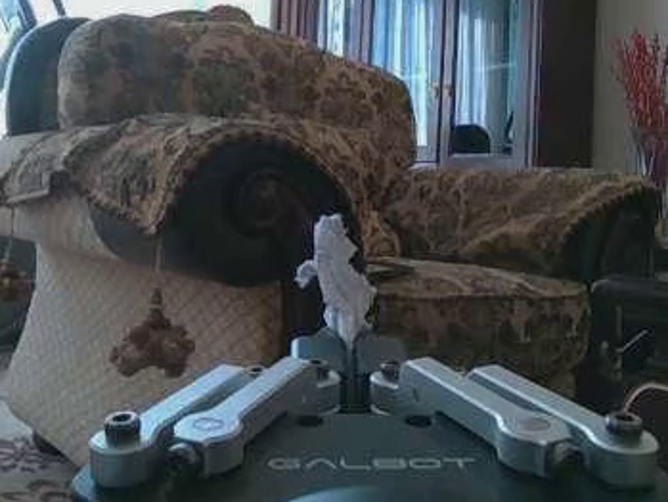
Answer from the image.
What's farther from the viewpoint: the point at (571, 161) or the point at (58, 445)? point at (571, 161)
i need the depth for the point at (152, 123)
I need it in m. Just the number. 1.04
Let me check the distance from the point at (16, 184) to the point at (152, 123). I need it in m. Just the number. 0.37
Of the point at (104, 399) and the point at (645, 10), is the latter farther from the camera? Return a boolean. true
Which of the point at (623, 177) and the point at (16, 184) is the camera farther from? point at (623, 177)
